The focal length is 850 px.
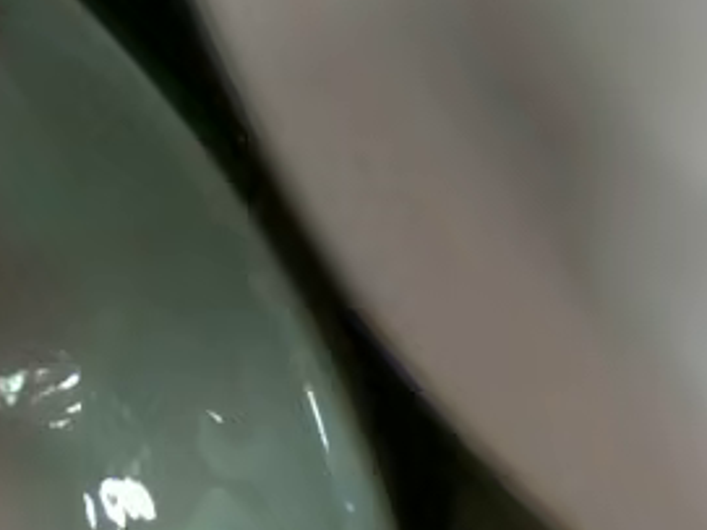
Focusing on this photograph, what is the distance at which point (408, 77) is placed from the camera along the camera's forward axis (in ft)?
0.281

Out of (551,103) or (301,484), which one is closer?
(551,103)

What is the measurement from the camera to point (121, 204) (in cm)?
10.0

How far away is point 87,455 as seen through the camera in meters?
0.111

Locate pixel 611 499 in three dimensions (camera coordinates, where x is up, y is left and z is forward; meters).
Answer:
(-0.026, -0.029, 0.093)

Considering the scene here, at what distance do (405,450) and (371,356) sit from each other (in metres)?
0.012

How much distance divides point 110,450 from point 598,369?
6.2 cm

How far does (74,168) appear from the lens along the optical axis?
0.328ft

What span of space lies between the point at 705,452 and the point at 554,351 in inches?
0.78

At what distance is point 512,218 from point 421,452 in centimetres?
3.1

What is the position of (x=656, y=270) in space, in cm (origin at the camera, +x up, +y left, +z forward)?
(-0.1, -3.1, 8.4)

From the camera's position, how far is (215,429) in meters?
0.105

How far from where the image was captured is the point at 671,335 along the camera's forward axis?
0.086 meters

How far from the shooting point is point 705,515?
0.297 feet

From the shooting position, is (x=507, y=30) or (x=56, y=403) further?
(x=56, y=403)

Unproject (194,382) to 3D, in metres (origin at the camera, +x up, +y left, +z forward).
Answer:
(-0.014, 0.019, 0.104)

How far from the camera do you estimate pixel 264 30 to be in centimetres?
8.8

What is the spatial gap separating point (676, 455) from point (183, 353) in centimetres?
5.8

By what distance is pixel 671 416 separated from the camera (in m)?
0.088

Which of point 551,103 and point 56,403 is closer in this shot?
point 551,103

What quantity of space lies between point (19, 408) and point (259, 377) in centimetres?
3.4
